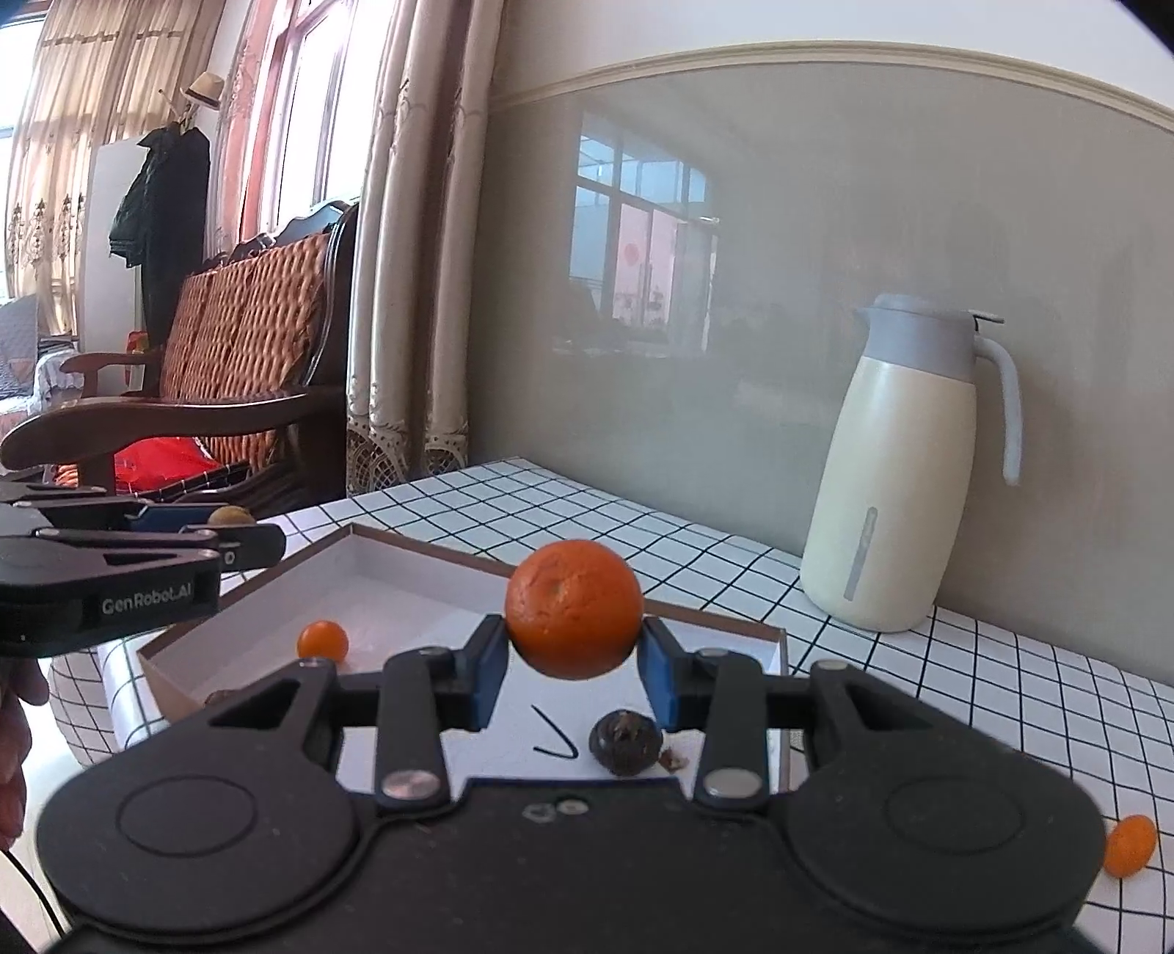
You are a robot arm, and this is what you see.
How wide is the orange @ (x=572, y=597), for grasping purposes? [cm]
Approx. 3.6 centimeters.
